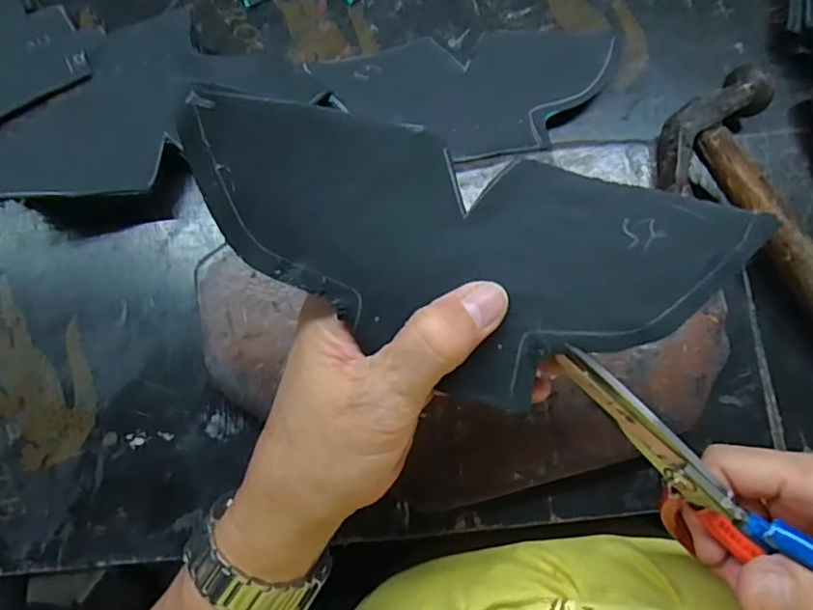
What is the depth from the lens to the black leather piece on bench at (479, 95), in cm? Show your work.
Opposite edges: (310, 72), (613, 49)
True size parallel to the image plane ≈ 18.0 cm
Size in pixels = sqrt((613 - 310)^2 + (72 - 49)^2) = 304 px
Focal length ≈ 560 px
Distance = focal length * true size / size in pixels = 560 * 18.0 / 304 = 33.2 cm
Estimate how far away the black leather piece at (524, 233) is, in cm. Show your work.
Opposite edges: (178, 127), (744, 264)
True size parallel to the image plane ≈ 19.5 cm
Size in pixels = sqrt((744 - 178)^2 + (264 - 127)^2) = 582 px
Distance = focal length * true size / size in pixels = 560 * 19.5 / 582 = 18.8 cm
